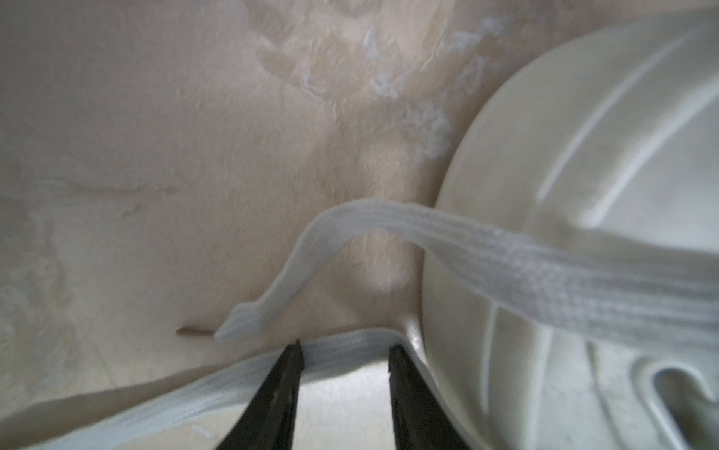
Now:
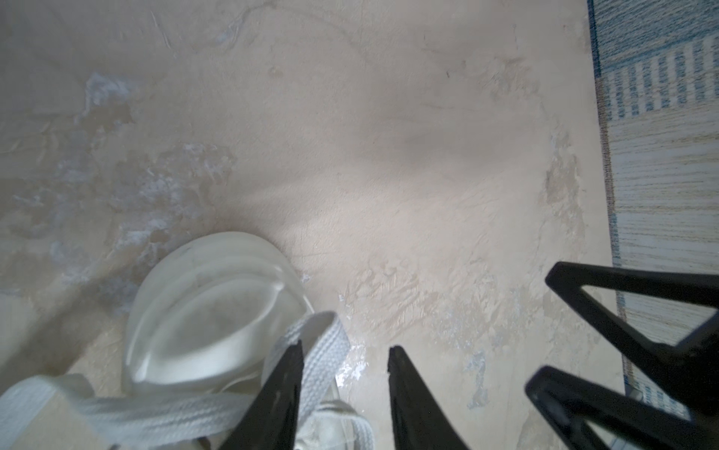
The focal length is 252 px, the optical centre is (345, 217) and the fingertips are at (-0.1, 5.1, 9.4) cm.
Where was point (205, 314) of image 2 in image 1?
out of view
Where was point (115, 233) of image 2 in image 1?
[439, 29]
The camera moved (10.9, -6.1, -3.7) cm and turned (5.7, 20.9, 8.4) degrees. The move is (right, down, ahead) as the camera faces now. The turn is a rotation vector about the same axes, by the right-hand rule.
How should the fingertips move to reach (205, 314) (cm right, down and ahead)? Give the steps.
Match in image 1: out of view, so can't triangulate
Estimated depth: about 10.3 cm
Right of the camera: about -5.7 cm
Down from the camera: about 3.7 cm
Offset = (right, down, depth) - fingertips = (-5.7, 3.7, 10.3) - (-0.1, 5.1, 9.4) = (-5.6, -1.4, 0.9) cm
Between the fingers? no
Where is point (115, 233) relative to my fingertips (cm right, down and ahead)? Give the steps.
Match in image 1: (439, 29)
Lens distortion: small
Without the rotation = (439, 29) rotated by (-5.7, -20.9, -8.4) degrees = (317, 69)
Disparity in x = 317 - 115 = 202 px
Pixels from centre = 317 - 345 = -28 px
Depth = (focal length * move right - pixels from centre * move ahead) / disparity = (252 * 10.9 - (-28) * (-3.7)) / 202 = (2746.8 - 103.6) / 202 = 2643.2 / 202 = 13.1 cm
Right of the camera = (x - centre x) * depth / focal length = (115 - 345) * 13.1 / 252 = -12.0 cm
Down from the camera = (y - centre y) * depth / focal length = (233 - 217) * 13.1 / 252 = 0.8 cm
Offset = (right, down, depth) - fingertips = (-12.0, 0.8, 13.1) - (-0.1, 5.1, 9.4) = (-11.9, -4.3, 3.7) cm
Between the fingers? no
